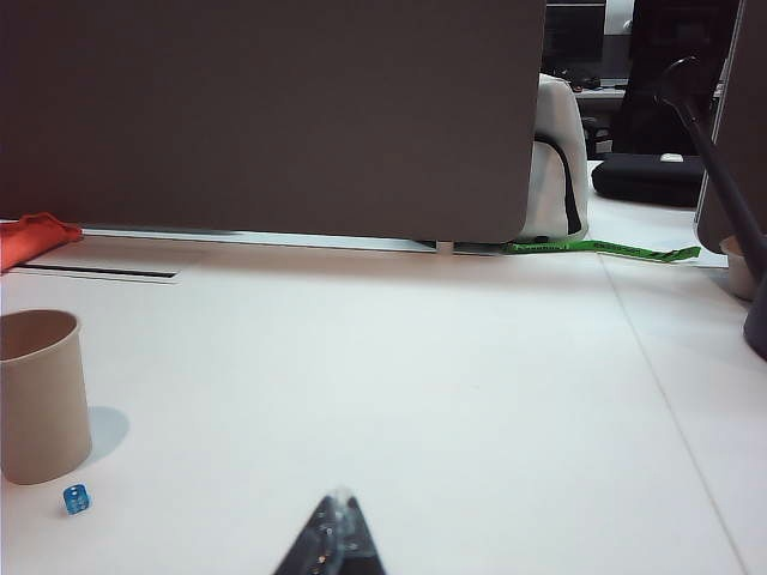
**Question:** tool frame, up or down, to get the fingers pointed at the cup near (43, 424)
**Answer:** down

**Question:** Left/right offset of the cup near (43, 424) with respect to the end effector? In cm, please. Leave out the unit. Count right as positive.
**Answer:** -20.5

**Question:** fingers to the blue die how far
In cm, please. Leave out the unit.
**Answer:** 29.8

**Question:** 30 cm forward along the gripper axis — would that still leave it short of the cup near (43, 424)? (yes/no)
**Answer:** no

